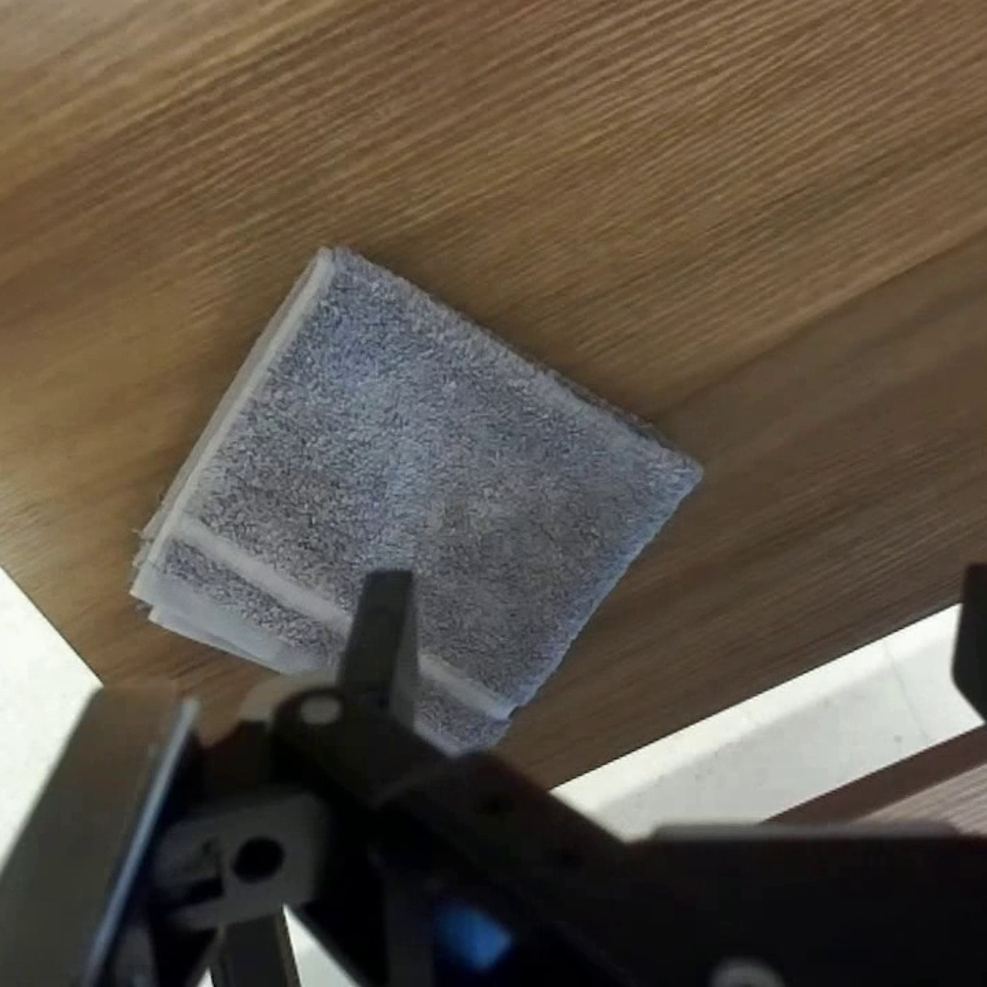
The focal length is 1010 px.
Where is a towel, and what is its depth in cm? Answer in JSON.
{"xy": [402, 450], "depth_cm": 36.6}
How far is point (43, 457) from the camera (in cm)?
38.6
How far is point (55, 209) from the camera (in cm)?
34.6
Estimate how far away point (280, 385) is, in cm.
34.9
